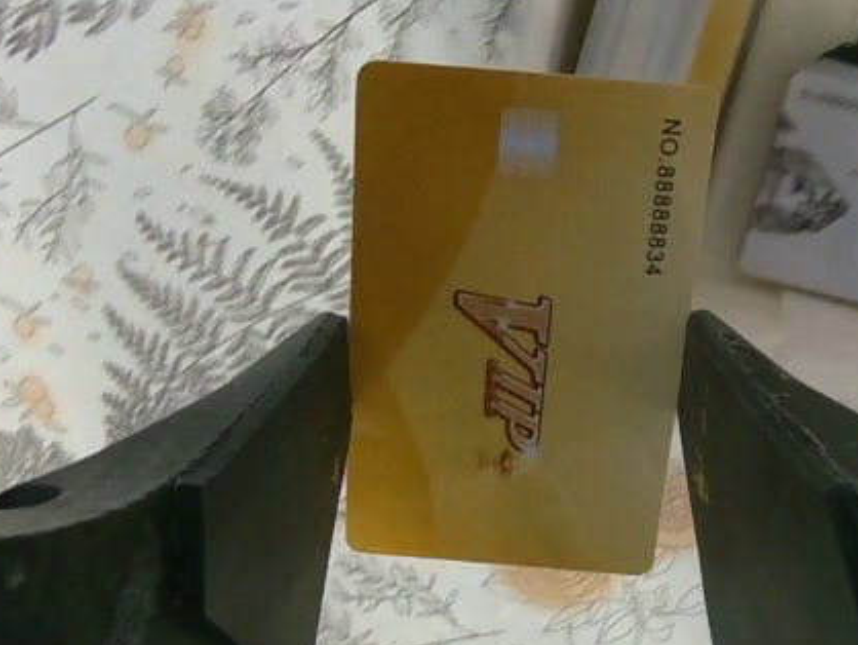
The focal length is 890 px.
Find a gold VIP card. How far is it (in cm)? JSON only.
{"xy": [532, 175], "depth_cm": 12.9}
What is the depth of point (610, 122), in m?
0.127
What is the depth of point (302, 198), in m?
0.279
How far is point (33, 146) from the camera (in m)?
0.299
